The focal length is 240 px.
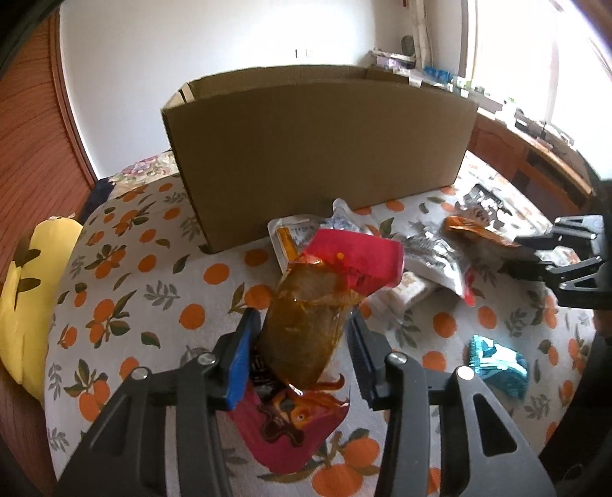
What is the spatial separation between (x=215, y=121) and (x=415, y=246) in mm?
161

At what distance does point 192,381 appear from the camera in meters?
0.061

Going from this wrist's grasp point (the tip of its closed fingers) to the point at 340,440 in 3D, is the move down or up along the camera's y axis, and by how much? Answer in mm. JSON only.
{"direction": "down", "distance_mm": 67}

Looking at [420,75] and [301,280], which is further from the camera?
[420,75]

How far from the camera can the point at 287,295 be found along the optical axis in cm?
9.5

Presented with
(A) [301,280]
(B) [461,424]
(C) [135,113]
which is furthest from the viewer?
(C) [135,113]

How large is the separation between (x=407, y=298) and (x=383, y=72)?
35.6 centimetres

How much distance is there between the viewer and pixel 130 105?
3.721ft

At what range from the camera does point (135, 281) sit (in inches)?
6.58

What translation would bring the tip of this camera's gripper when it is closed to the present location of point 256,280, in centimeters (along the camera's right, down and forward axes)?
(-3.5, -1.5, 3.9)

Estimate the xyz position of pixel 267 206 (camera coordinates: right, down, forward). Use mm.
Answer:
(-28, -36, 173)

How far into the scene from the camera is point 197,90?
0.247 m

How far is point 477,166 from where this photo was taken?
1.031 feet

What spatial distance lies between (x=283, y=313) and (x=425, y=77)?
6.699 ft

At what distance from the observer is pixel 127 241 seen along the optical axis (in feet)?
0.659

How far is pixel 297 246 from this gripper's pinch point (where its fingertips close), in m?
0.059

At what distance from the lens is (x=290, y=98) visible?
116mm

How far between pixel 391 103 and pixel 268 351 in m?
0.179

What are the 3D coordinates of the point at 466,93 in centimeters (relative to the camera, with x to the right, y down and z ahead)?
(116.7, -115.8, 108.7)

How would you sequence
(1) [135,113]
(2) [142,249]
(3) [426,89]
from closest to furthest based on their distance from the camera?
(3) [426,89]
(2) [142,249]
(1) [135,113]

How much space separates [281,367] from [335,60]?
220.9 cm

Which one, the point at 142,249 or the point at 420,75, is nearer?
the point at 142,249

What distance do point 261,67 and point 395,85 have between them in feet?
0.772

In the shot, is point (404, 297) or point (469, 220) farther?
point (469, 220)

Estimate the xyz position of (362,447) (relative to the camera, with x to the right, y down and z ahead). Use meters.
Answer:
(0.032, 0.106, 0.092)

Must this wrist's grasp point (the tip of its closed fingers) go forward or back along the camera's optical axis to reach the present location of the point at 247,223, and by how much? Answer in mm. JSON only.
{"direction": "forward", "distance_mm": 47}

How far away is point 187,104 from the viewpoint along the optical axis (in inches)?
3.77
